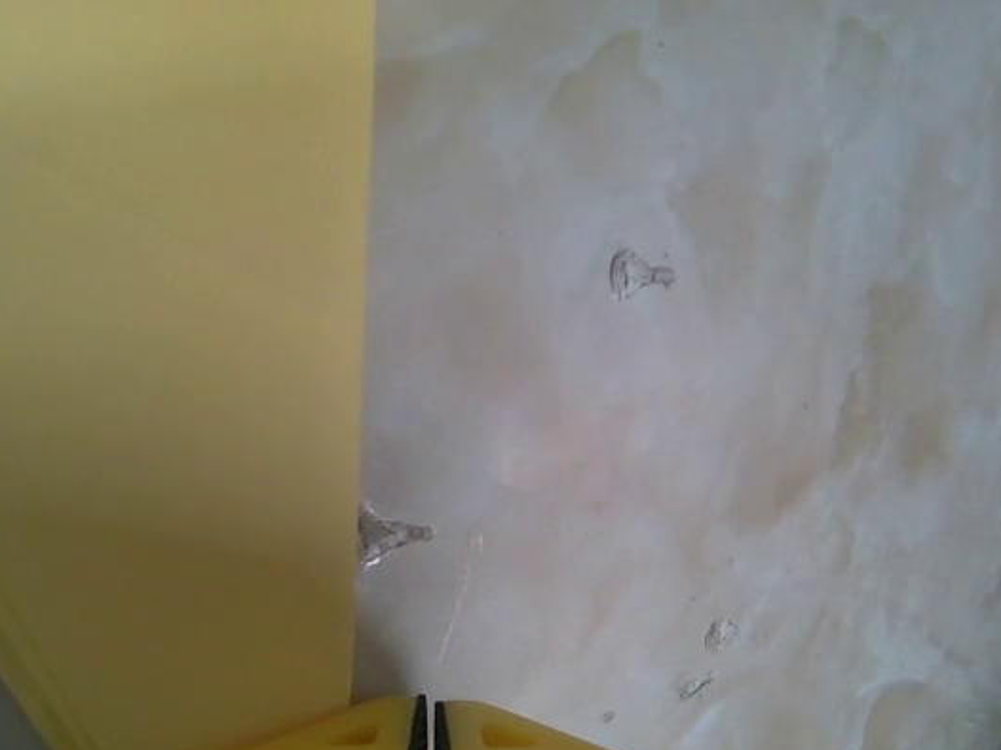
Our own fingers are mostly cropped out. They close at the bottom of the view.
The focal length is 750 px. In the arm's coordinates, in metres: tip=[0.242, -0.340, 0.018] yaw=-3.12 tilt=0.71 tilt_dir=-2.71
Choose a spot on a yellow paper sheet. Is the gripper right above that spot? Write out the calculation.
Yellow paper sheet: at (97, 204)
Going straight down, the gripper lands at: (413, 722)
Error right in the image ≈ -0.036 m
Error up in the image ≈ 0.061 m
Image right, in the arm's axes = (cos(yaw), sin(yaw)) = (cos(-3.12), sin(-3.12)) = (-1.000, -0.022)
Image up, in the arm's axes = (-sin(yaw), cos(yaw)) = (0.022, -1.000)
Move = error right × image right + error up × image up = -0.036 × (-1.000, -0.022) + 0.061 × (0.022, -1.000) = (0.037, -0.060) m
New position = tip + move = (0.242, -0.340) + (0.037, -0.060) = (0.279, -0.400) m
Distance to move = √(0.037² + (-0.060)²) = 0.070 m
Lined up (within 0.02 m)? 0.070 ≥ 0.02, so no
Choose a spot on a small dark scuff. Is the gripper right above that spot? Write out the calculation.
Small dark scuff: at (380, 536)
Going straight down, the gripper lands at: (413, 722)
Error right in the image ≈ -0.005 m
Error up in the image ≈ 0.026 m
Image right, in the arm's axes = (cos(yaw), sin(yaw)) = (cos(-3.12), sin(-3.12)) = (-1.000, -0.022)
Image up, in the arm's axes = (-sin(yaw), cos(yaw)) = (0.022, -1.000)
Move = error right × image right + error up × image up = -0.005 × (-1.000, -0.022) + 0.026 × (0.022, -1.000) = (0.006, -0.026) m
New position = tip + move = (0.242, -0.340) + (0.006, -0.026) = (0.248, -0.366) m
Distance to move = √(0.006² + (-0.026)²) = 0.027 m
Lined up (within 0.02 m)? 0.027 ≥ 0.02, so no
